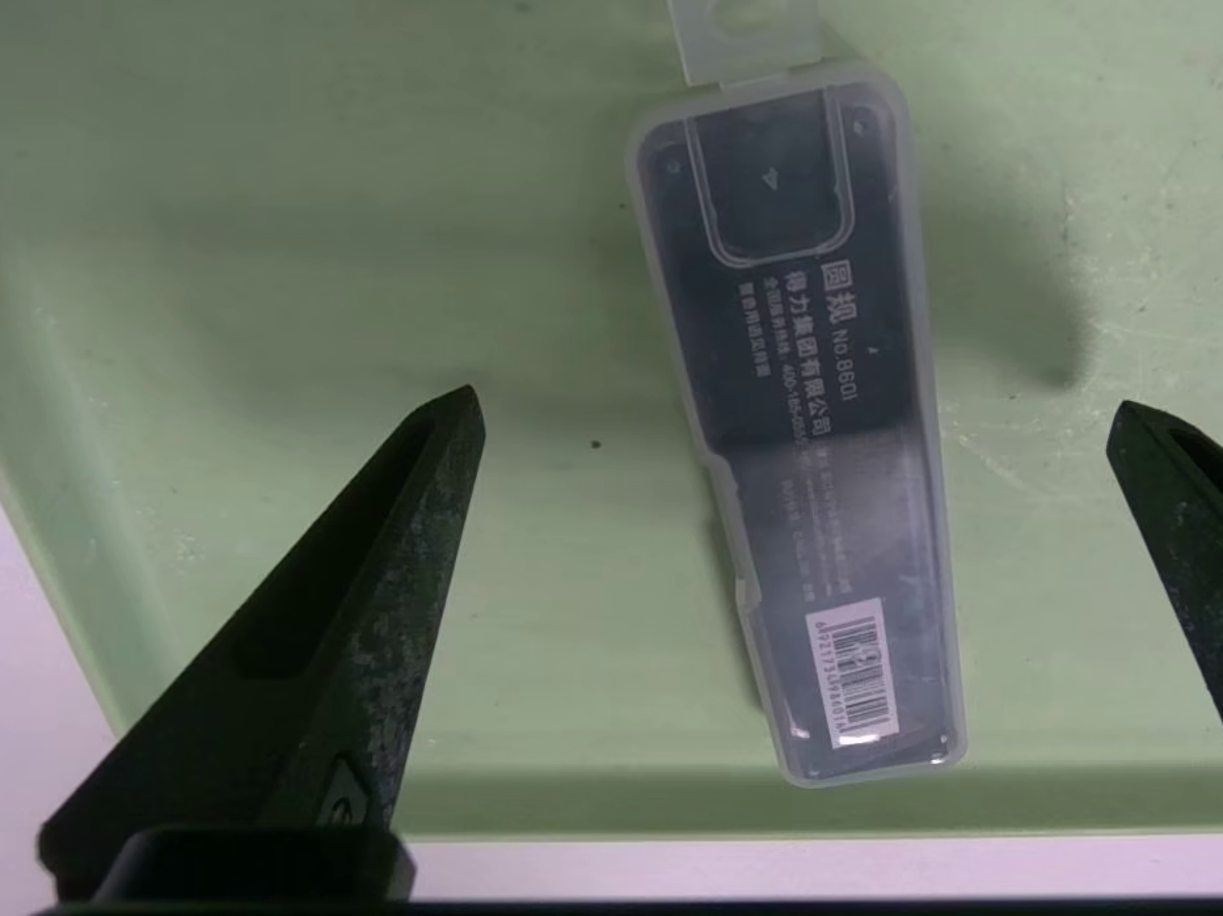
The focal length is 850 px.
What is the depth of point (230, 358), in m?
0.13
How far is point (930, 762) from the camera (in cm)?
16.1
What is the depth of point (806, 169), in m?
0.10
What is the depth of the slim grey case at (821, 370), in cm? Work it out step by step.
Physical size ≈ 3.5 cm
Edge pixels: (682, 387), (929, 357)
Size in pixels = sqrt((929 - 682)^2 + (387 - 357)^2) = 249 px
Distance from the camera = focal length * physical size / size in pixels = 850 * 3.5 / 249 = 11.9 cm
